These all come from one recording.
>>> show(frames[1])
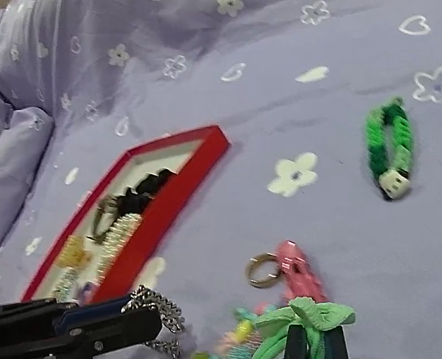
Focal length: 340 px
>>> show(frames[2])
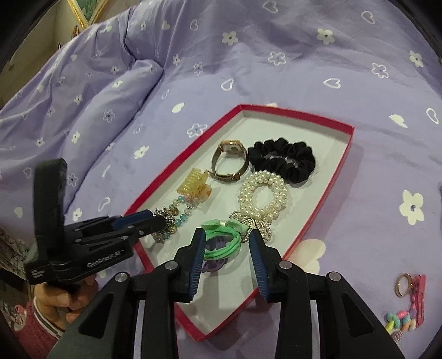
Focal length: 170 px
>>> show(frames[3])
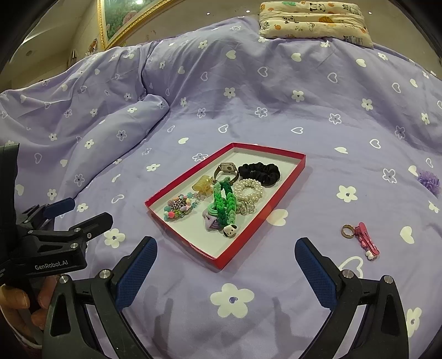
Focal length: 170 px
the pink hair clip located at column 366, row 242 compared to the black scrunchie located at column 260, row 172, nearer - The pink hair clip.
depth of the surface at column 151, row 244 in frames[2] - 0.209 meters.
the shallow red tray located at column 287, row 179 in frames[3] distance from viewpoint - 0.281 meters.
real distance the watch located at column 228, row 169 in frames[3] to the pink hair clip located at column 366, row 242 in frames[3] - 0.312 meters.
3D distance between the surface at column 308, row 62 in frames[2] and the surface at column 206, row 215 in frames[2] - 0.376 meters.
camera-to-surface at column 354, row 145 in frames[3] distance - 0.339 meters.
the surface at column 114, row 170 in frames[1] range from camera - 0.493 meters.
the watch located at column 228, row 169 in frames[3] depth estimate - 0.385 meters.
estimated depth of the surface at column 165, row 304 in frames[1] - 0.187 meters.
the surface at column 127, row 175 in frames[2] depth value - 0.323 meters.
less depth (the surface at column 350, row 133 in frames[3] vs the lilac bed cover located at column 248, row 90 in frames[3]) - The surface at column 350, row 133 in frames[3].
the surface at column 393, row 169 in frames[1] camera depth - 0.191 meters.
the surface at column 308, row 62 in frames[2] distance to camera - 0.261 meters.
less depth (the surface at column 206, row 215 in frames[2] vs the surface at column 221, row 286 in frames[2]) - The surface at column 221, row 286 in frames[2].
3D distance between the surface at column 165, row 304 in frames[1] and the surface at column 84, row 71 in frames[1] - 0.635 meters.
